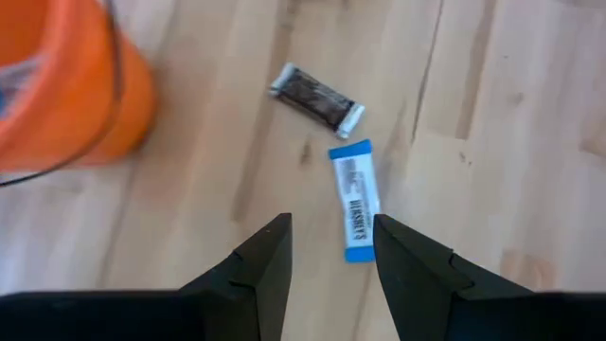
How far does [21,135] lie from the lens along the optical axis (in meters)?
0.133

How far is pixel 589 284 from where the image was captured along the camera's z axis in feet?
0.787

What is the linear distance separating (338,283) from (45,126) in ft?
0.697

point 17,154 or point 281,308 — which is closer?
point 281,308

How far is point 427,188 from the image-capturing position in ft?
0.826

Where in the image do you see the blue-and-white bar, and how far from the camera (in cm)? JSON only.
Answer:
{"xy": [355, 200], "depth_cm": 24.0}

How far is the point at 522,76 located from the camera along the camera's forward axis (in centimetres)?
25.7

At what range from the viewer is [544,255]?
0.243m

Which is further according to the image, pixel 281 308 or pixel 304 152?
pixel 304 152

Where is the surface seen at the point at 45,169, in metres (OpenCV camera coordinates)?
(-0.140, -0.003, 0.164)

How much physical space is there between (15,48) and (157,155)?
0.129 m

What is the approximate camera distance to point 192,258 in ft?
0.833

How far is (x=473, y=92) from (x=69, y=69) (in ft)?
0.909

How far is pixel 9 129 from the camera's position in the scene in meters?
0.129

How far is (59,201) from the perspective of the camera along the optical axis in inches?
10.33

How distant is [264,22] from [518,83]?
22.4 centimetres

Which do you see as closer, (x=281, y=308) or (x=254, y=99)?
(x=281, y=308)

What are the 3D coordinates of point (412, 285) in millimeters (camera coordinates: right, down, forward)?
(27, 28, 76)
